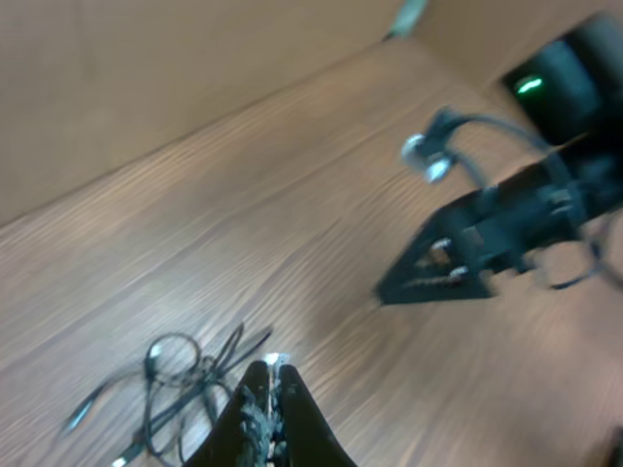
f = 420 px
Say which is more distant from the camera: pixel (521, 260) or pixel (354, 167). Tell me briefly.
Probably pixel (354, 167).
Measure pixel (155, 35) to pixel (521, 260), straight line. Tell me briefly.
Around 440mm.
How much distance lies between pixel (471, 417) and pixel (331, 369), point to point? Tell me briefly.
The distance is about 201mm.
